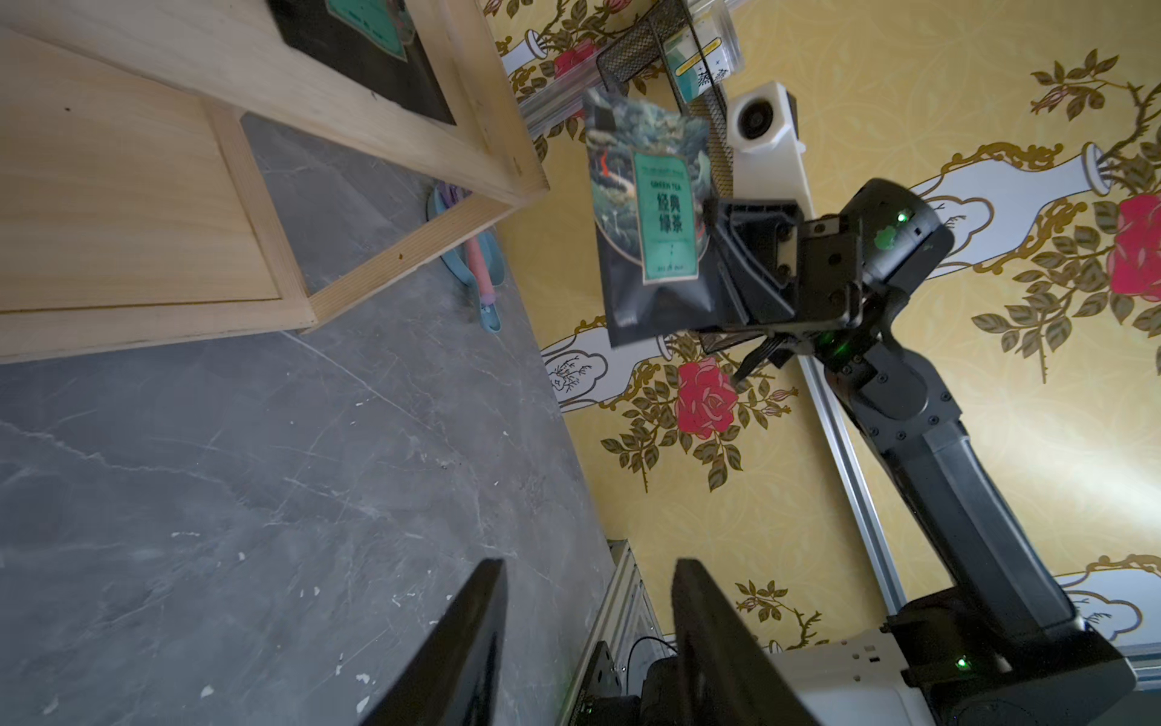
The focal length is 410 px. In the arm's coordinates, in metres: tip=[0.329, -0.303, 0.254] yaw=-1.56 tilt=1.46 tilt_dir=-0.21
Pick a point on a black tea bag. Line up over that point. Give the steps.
Black tea bag: at (653, 214)
Going straight down, the gripper lands at: (66, 704)
Offset right in the picture ≈ -0.014 m, after correcting for the viewing angle (in raw pixels, the point is right of the landing spot)
Offset up in the picture ≈ 0.121 m
Picture right, in the arm's axes = (cos(yaw), sin(yaw)) = (cos(-1.56), sin(-1.56)) = (0.011, -1.000)
Picture up, in the arm's axes = (-sin(yaw), cos(yaw)) = (1.000, 0.011)
Move = offset right * picture right + offset up * picture up = -0.014 * (0.011, -1.000) + 0.121 * (1.000, 0.011) = (0.121, 0.015) m
New position = tip + move = (0.329, -0.303) + (0.121, 0.015) = (0.450, -0.288) m
Length of the move = sqrt(0.121^2 + 0.015^2) = 0.122 m
Lined up before moving (within 0.02 m)? 0.122 >= 0.02, so no
